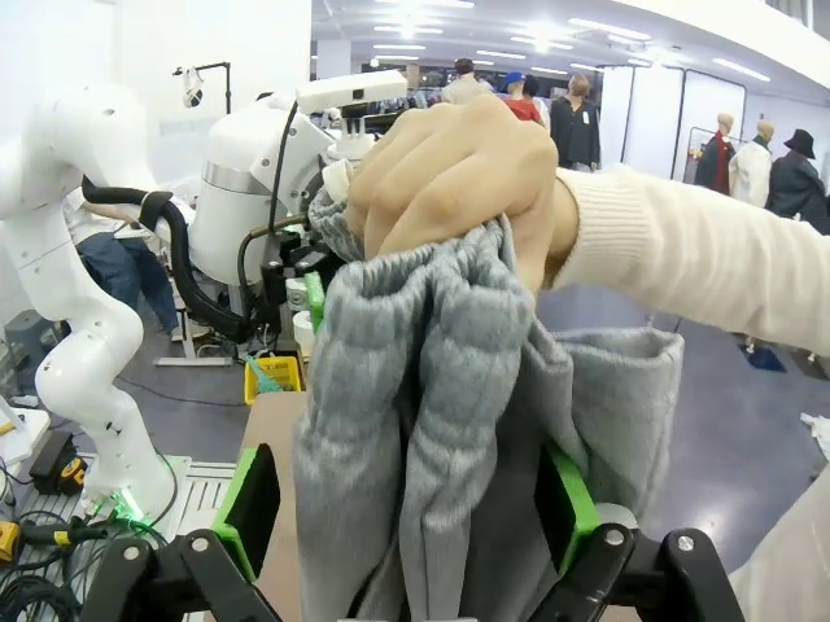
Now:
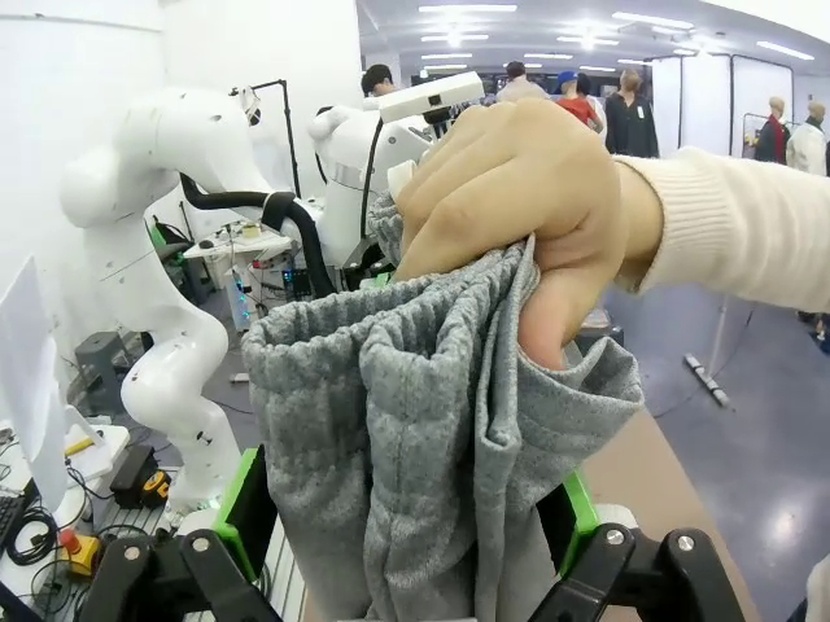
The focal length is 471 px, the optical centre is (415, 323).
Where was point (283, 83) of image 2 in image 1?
[227, 65]
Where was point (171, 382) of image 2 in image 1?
[83, 372]
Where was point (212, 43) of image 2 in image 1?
[164, 19]
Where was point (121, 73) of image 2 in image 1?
[71, 44]
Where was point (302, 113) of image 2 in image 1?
[244, 97]
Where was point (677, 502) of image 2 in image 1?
hidden
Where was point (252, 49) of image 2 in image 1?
[203, 28]
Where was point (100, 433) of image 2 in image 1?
[21, 417]
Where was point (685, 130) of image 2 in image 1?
[630, 138]
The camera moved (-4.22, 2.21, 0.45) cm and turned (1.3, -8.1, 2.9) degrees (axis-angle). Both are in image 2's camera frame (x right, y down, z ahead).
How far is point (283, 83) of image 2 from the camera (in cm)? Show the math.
Match in image 1: (227, 65)
Lens distortion: too large to triangulate
Depth by eye: about 219.9 cm
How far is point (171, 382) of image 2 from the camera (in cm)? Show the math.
Match in image 1: (83, 372)
Lens distortion: too large to triangulate
Depth by eye: about 64.3 cm
